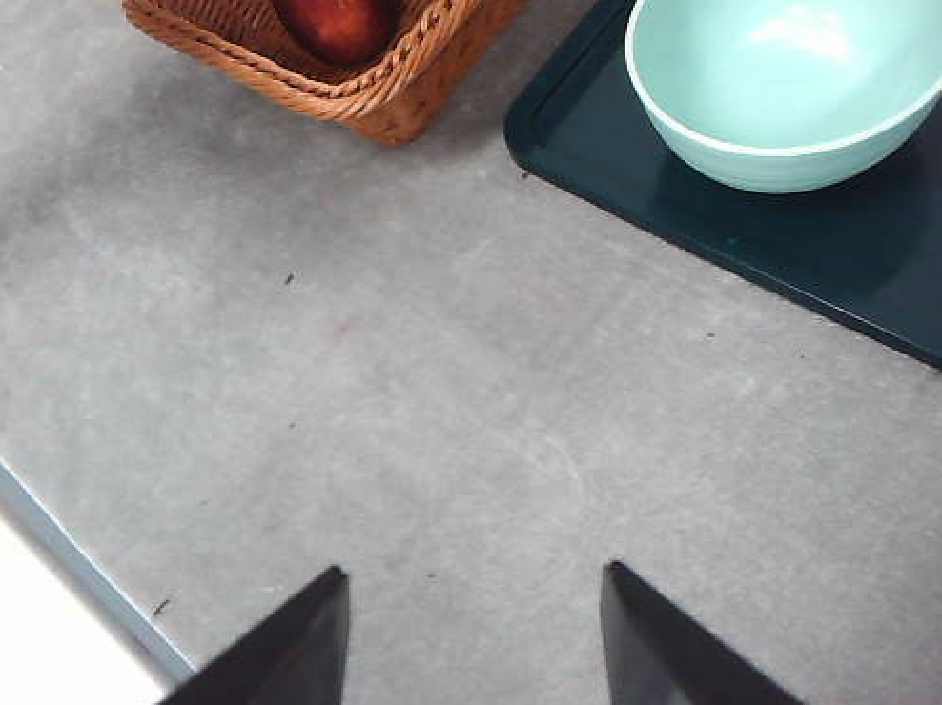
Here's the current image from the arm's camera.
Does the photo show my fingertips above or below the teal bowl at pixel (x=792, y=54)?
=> below
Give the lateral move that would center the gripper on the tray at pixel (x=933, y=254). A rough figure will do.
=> right by 173mm
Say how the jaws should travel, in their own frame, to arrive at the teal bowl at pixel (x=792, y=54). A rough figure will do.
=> right by 138mm, up by 71mm, forward by 293mm
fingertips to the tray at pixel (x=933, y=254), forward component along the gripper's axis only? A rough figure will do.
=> 215mm
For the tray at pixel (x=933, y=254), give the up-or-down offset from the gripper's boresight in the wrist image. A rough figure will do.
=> up by 1mm
